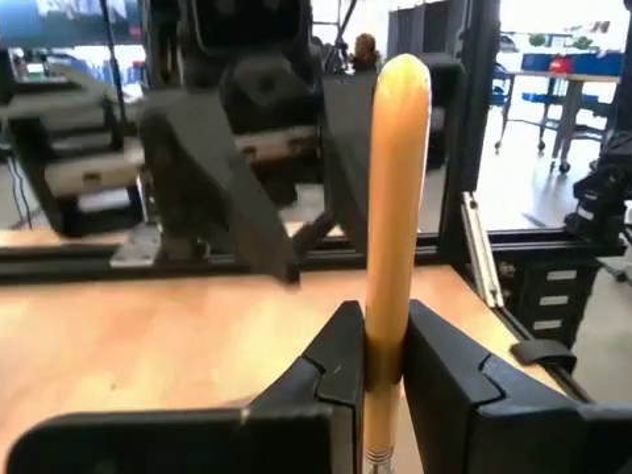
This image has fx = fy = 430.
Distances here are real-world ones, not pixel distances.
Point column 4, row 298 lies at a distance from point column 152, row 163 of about 0.478m.
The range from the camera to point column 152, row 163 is 0.140m.
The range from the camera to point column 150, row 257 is 0.552m.
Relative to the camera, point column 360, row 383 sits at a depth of 0.072m.
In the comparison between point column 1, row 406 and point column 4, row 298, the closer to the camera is point column 1, row 406.
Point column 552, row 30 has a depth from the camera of 4.387m.
